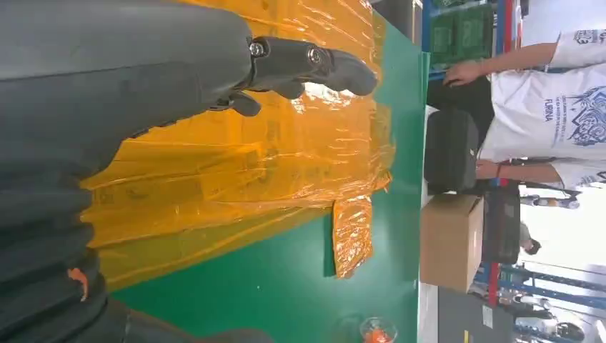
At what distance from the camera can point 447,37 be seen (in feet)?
7.77

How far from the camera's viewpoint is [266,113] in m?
0.32

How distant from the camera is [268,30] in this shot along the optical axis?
0.32 meters

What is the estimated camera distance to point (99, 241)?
206 millimetres

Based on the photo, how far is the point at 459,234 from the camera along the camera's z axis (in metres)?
0.79

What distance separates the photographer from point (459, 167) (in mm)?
822

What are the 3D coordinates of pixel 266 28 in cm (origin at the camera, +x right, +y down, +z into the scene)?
(-4.2, -15.3, 32.0)

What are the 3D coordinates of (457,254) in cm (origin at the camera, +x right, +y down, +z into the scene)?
(38.9, 21.2, 78.9)

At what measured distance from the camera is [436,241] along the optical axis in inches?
32.09

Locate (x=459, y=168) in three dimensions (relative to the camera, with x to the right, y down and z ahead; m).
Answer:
(0.413, -0.012, 0.823)

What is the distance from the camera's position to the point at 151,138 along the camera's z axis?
0.23 m

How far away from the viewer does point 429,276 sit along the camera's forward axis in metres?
0.83
